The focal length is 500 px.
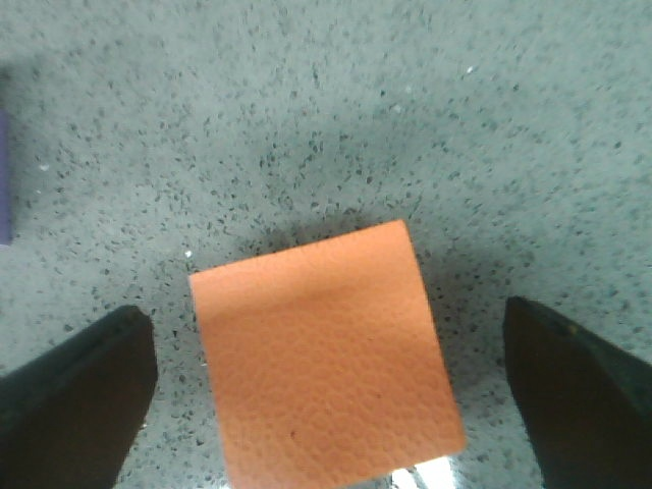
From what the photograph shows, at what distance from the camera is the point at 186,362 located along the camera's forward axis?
0.605ft

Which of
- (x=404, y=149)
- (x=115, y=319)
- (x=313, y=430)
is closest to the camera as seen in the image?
(x=115, y=319)

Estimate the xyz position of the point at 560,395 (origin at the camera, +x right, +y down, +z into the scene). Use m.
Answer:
(0.038, 0.028, 0.082)

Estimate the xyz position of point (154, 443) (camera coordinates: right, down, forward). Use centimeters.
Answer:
(-6.1, 7.9, 17.9)

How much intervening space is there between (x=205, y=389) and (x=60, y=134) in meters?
0.118

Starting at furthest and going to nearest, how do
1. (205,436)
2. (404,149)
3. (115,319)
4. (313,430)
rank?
(404,149), (205,436), (313,430), (115,319)

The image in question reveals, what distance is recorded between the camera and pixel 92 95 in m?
0.209

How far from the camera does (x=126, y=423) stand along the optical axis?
8.9 centimetres

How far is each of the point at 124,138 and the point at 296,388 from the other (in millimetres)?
134

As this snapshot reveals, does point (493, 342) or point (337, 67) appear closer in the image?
point (493, 342)

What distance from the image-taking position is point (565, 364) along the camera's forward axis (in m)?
0.081

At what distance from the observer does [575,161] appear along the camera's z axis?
0.643 ft

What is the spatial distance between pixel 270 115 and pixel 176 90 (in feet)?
0.135

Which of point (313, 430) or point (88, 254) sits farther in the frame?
point (88, 254)

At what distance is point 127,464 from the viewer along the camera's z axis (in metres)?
0.177

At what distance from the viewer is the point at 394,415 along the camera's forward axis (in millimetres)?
120

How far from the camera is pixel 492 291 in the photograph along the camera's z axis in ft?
0.610

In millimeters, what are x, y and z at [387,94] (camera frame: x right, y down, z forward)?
(25, -52, 205)

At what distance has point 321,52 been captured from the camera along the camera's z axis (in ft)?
0.691

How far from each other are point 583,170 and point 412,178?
6.6 cm

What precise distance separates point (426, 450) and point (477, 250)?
0.090m

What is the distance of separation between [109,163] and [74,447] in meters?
0.150

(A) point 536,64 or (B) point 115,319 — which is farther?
(A) point 536,64
